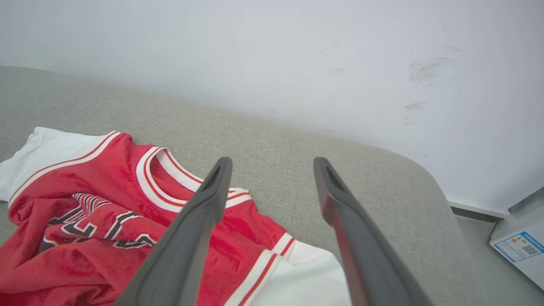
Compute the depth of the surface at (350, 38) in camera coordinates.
~437 mm
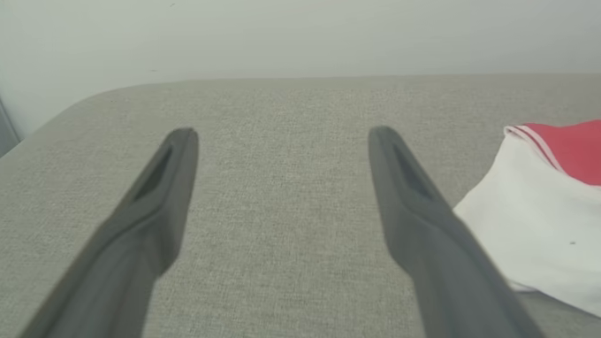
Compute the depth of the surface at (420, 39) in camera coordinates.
~607 mm
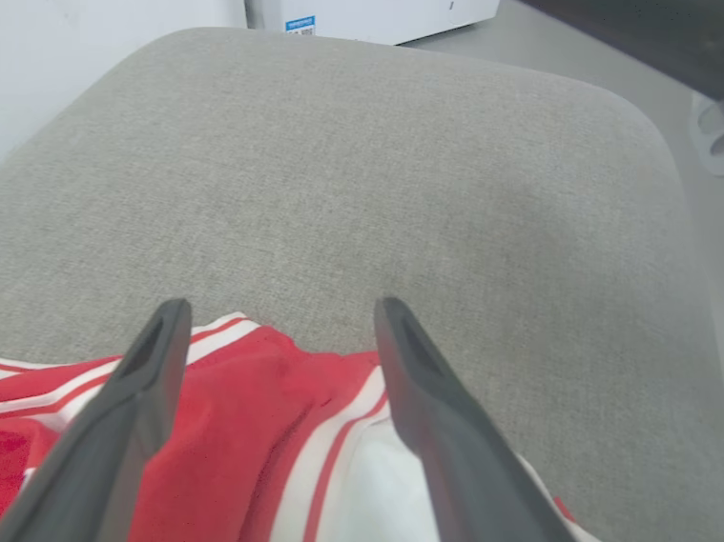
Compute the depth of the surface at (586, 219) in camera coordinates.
~315 mm
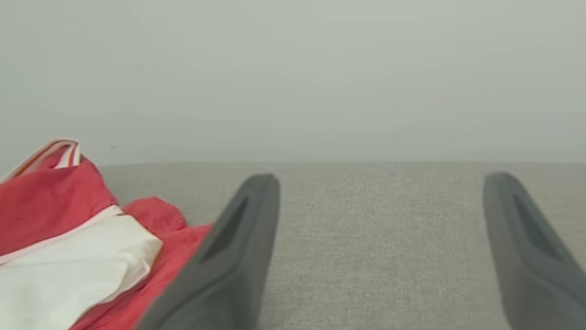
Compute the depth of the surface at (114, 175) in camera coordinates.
~535 mm
